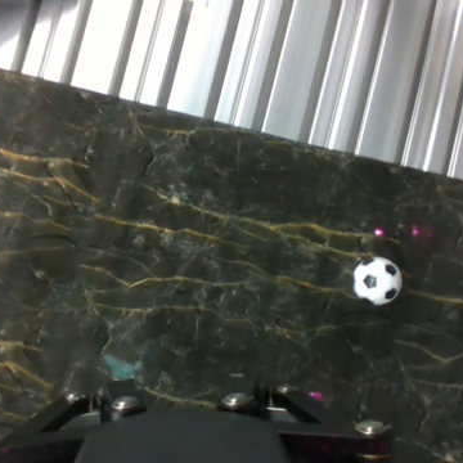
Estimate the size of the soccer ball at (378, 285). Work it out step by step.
True size: about 3.6 cm
Endpoints: (378, 257), (378, 305)
Size in the image = 305 - 257 = 48 px
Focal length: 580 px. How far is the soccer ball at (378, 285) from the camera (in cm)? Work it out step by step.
Distance = focal length * true size / size in the image = 580 * 3.6 / 48 = 43.5 cm
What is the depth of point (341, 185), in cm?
47.2
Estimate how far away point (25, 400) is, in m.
0.45
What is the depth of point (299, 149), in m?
0.47
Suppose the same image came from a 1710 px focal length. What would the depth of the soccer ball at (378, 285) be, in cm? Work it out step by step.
Distance = focal length * true size / size in the image = 1710 * 3.6 / 48 = 128.2 cm
